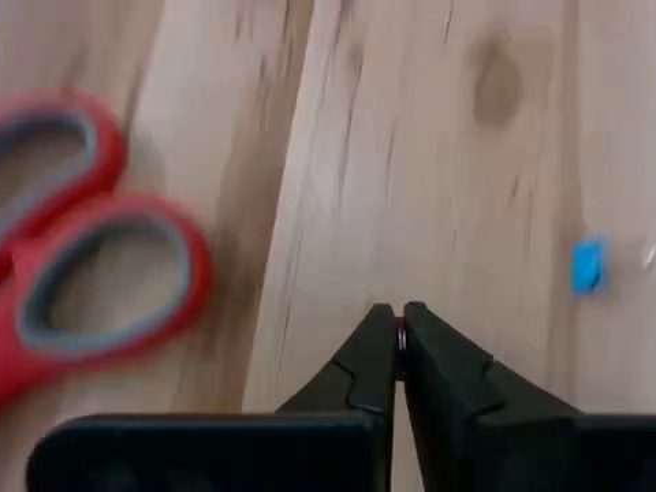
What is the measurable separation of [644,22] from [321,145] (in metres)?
0.14

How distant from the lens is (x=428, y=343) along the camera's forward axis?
0.262 ft

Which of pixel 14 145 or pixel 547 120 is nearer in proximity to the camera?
pixel 14 145

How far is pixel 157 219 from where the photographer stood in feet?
0.39

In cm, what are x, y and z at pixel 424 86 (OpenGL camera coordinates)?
(3.1, 5.2, -14.1)

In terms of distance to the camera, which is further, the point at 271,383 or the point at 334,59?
the point at 334,59

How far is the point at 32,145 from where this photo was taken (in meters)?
0.12

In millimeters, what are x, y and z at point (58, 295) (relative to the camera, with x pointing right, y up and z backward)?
(-67, -13, -116)

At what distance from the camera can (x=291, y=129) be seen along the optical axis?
0.439 ft

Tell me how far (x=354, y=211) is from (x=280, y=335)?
4.1 cm

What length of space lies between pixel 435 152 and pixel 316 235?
0.05 metres

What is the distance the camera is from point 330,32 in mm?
142

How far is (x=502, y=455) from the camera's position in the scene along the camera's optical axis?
49mm

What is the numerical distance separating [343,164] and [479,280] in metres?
0.05

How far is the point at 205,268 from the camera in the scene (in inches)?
4.66

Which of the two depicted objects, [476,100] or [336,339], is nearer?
[336,339]

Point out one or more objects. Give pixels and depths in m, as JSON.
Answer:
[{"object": "red-handled scissors", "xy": [48, 260], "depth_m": 0.111}]

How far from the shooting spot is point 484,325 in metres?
0.13
